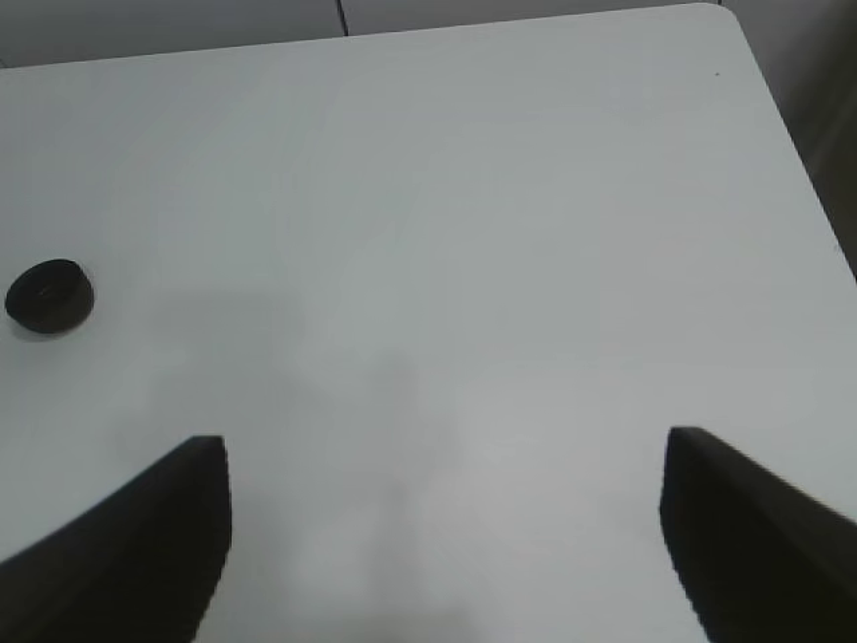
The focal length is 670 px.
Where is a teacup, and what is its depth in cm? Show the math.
Position in the image: (50, 295)
Edge pixels: (33, 266), (65, 331)
Span in the image = sqrt((65 - 33)^2 + (331 - 266)^2) = 72 px
True span: about 4.9 cm
Depth = focal length * true span / span in the image = 670 * 4.9 / 72 = 45.6 cm
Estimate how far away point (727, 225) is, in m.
0.44
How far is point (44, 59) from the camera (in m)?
0.67
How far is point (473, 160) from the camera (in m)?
0.49
